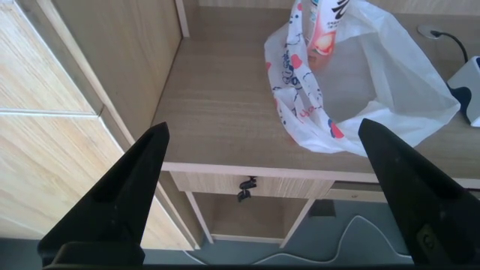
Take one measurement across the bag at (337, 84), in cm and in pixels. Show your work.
Real span ≈ 26.0 cm
Endpoints: (283, 123), (409, 35)
Apparent span = √((409 - 283)² + (123 - 35)²) = 154 px
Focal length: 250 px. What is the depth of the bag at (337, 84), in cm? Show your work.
Depth = focal length × real span / apparent span = 250 × 26.0 / 154 = 42.2 cm
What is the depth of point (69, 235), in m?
0.068
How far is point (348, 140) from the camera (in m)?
0.333
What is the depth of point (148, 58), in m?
0.389
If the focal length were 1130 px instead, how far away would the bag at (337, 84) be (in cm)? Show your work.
Depth = focal length × real span / apparent span = 1130 × 26.0 / 154 = 190.8 cm
